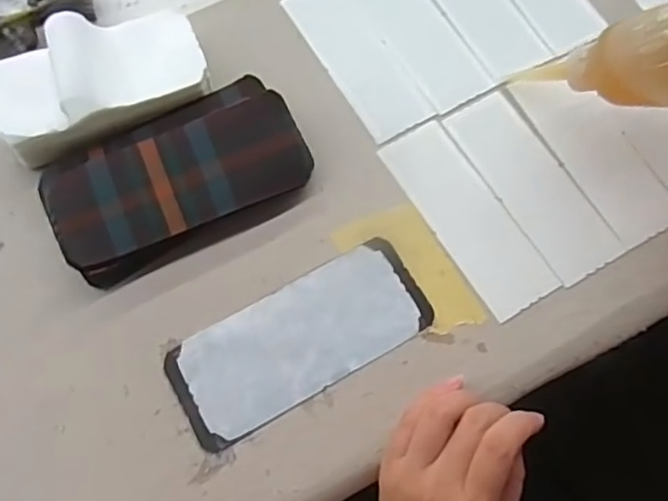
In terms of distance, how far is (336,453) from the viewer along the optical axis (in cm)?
37.4

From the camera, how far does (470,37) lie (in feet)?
1.57

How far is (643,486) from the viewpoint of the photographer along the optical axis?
30.88 inches

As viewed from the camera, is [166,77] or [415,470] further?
[166,77]

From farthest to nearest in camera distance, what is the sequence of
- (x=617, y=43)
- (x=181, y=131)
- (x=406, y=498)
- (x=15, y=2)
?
1. (x=15, y=2)
2. (x=181, y=131)
3. (x=617, y=43)
4. (x=406, y=498)

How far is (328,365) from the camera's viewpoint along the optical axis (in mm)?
392

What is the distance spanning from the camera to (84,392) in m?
0.39

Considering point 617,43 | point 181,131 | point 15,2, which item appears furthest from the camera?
point 15,2

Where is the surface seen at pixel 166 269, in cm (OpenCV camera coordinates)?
(-11.3, 1.3, 41.9)

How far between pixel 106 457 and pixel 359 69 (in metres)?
0.32

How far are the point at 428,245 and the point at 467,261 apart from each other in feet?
0.09

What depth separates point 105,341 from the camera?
40.5 centimetres

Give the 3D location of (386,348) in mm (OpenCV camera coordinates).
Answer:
(33, 63, 396)

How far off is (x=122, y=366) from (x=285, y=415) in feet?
0.36

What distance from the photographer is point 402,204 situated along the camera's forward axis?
434 mm

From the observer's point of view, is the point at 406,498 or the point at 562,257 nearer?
the point at 406,498

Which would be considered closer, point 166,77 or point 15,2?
point 166,77

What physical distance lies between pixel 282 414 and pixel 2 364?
0.597 ft

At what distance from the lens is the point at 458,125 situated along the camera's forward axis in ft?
1.48

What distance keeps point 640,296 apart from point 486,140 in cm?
14.8

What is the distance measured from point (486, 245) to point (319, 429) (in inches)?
6.45

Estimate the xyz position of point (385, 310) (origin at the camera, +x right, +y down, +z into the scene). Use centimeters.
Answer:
(3.4, 3.9, 40.6)

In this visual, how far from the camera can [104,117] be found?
0.42 m
